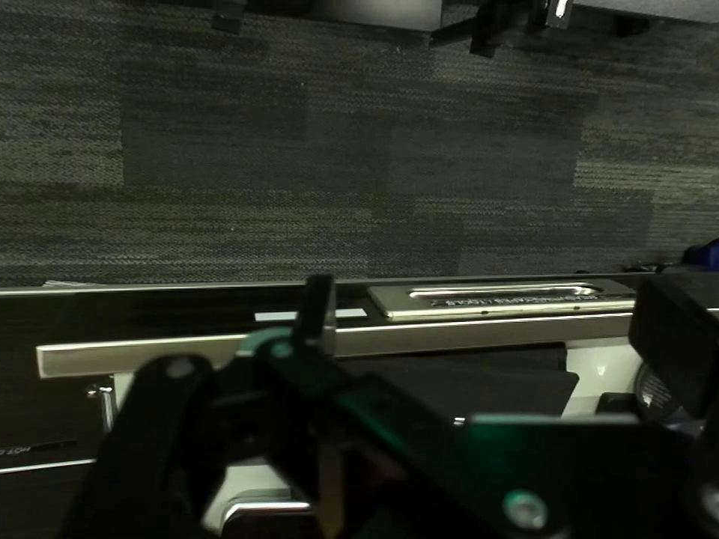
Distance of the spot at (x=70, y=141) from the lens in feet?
3.7 feet
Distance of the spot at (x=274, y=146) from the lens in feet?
4.0 feet
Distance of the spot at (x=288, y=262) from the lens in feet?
4.3 feet
